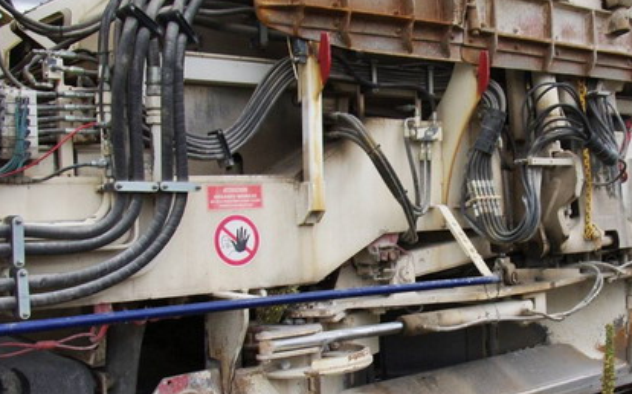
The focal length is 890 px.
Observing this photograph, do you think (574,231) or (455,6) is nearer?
(455,6)

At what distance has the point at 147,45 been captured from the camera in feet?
13.3

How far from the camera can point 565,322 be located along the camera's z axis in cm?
592

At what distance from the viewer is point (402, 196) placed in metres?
4.69

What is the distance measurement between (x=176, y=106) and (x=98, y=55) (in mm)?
528

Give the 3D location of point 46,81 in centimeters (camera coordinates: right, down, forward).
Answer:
(-127, -54, 444)

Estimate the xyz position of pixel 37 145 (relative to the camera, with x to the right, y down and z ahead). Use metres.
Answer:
(-1.18, -0.22, 4.00)

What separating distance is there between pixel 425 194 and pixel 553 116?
105cm

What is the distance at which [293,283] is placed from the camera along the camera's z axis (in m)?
4.54

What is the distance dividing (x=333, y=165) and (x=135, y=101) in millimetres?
1129

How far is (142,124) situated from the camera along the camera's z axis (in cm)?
406

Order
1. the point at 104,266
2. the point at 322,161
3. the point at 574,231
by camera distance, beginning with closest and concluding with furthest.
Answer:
the point at 104,266 < the point at 322,161 < the point at 574,231

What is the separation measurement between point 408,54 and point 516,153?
1265mm

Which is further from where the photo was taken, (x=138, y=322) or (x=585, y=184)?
(x=585, y=184)

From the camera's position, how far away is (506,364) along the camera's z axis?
18.2ft

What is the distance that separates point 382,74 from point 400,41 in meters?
0.27

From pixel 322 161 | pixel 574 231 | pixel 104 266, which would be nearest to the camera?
pixel 104 266

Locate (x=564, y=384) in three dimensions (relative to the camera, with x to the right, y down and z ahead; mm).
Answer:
(1616, 1222, 5628)

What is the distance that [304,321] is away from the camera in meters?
4.54

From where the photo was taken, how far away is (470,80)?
506 cm

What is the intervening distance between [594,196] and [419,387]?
1.97m

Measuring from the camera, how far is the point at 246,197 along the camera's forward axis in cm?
437

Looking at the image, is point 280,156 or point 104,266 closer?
point 104,266
